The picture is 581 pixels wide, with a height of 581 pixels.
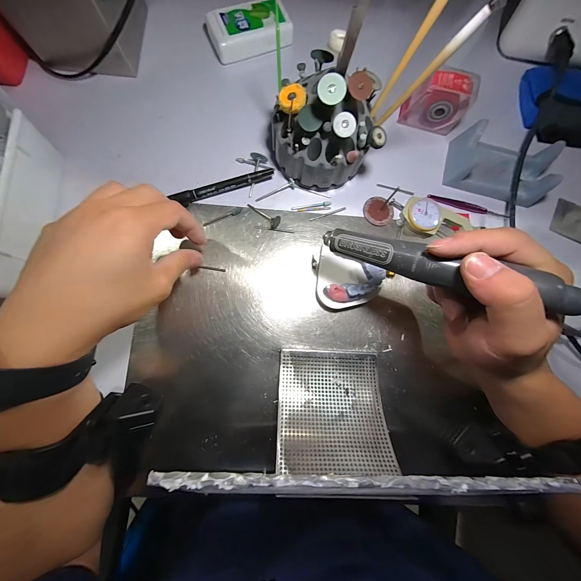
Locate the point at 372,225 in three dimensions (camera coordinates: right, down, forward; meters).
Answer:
(0.091, -0.073, 0.279)

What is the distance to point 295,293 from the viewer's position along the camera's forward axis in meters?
0.265

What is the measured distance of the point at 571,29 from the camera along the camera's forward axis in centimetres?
28.5

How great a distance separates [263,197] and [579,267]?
0.386 metres

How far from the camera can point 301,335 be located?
25.8 cm

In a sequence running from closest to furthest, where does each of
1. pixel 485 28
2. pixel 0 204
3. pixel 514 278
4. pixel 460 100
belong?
pixel 514 278 < pixel 0 204 < pixel 460 100 < pixel 485 28

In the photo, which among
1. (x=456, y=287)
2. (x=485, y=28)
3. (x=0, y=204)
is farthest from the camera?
(x=485, y=28)

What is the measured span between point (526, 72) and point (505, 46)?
0.043 metres

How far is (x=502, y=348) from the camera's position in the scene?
15.2 centimetres

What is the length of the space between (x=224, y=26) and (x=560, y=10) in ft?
1.220

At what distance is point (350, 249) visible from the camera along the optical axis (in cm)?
19.5

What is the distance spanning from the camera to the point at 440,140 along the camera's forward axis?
0.303 metres

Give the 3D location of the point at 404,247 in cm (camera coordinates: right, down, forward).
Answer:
(8.0, -3.0, 17.5)

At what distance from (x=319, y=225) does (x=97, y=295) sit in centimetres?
20.9

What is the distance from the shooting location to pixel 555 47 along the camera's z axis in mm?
288

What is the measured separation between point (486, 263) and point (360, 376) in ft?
0.494

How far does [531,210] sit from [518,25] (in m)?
0.218

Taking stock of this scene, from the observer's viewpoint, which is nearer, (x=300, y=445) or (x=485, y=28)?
(x=300, y=445)

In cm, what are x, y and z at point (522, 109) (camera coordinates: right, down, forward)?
(29.6, -23.1, 31.8)

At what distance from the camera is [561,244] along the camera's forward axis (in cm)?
30.0

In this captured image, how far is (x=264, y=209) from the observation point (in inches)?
10.93

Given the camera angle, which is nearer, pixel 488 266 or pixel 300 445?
pixel 488 266

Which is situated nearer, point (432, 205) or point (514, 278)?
point (514, 278)
